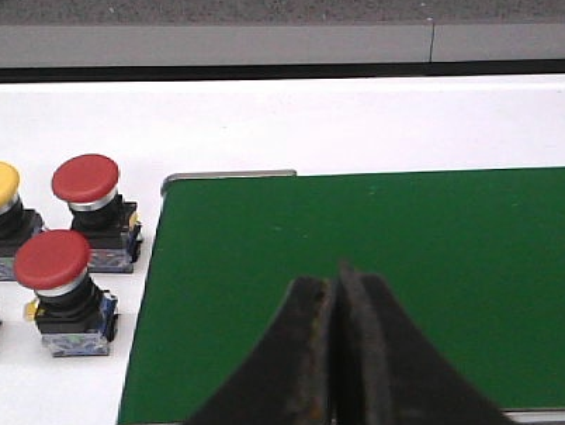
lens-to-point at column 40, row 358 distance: 16.3 inches
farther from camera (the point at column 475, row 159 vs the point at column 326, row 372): the point at column 475, row 159
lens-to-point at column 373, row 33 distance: 21.5 inches
